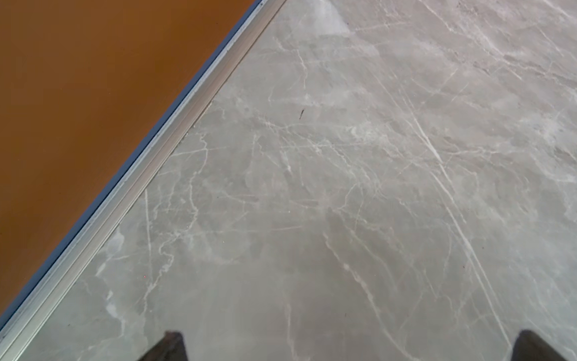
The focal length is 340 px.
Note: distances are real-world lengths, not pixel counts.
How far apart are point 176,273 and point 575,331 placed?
22.7 centimetres

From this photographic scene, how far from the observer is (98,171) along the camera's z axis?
1.015 ft

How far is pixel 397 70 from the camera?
0.854ft

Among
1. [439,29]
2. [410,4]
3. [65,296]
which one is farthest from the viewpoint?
[410,4]

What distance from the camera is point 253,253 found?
0.221 metres

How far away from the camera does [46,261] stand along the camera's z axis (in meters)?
0.291

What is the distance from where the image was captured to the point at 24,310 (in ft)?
0.856

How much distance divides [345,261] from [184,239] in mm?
107

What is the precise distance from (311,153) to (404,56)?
115 millimetres

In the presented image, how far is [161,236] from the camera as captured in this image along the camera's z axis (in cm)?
24.4

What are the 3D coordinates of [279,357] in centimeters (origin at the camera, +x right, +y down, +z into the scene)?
(-0.3, 8.8, 19.0)

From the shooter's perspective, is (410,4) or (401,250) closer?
(401,250)

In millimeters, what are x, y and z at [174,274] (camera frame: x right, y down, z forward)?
(-67, 53, 228)

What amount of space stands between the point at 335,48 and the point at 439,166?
0.139 m

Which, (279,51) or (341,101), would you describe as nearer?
(341,101)

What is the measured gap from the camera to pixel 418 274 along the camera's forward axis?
187 mm

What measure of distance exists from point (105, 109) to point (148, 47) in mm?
62

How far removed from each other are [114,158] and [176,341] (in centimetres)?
25.2

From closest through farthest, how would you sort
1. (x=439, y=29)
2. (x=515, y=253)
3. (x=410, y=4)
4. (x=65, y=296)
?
1. (x=515, y=253)
2. (x=65, y=296)
3. (x=439, y=29)
4. (x=410, y=4)

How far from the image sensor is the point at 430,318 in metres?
0.176

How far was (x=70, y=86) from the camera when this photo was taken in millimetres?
276

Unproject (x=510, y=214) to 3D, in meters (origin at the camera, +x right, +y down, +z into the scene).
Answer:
(0.136, 0.020, 0.187)

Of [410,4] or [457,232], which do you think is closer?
[457,232]
